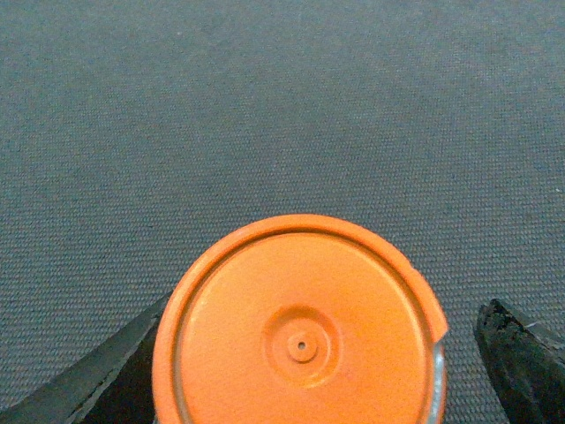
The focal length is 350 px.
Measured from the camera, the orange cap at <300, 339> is 2.7 inches away.
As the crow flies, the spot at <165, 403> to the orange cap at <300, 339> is 1.0 inches.
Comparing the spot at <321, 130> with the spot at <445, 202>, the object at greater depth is the spot at <321, 130>.
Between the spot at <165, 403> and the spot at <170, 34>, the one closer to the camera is the spot at <165, 403>.
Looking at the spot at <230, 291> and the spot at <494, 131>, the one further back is the spot at <494, 131>.
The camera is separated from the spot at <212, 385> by 2.5 inches.
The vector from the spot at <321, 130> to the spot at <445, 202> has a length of 2.9 inches.
